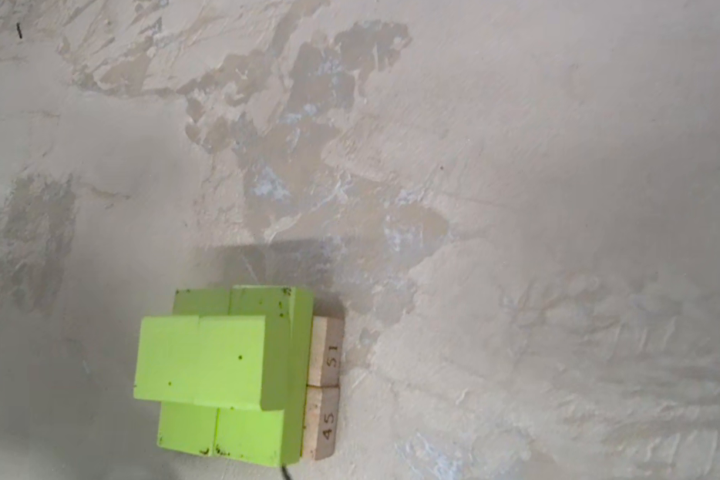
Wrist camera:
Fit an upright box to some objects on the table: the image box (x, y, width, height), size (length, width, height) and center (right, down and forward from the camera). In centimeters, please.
wooden number block: [302, 387, 38, 73]; [2.4, 0.8, 1.5]; [-1.3, 6.5, 20.0] cm
wooden number block: [308, 316, 36, 72]; [2.3, 0.7, 1.5]; [-1.2, 4.1, 20.5] cm

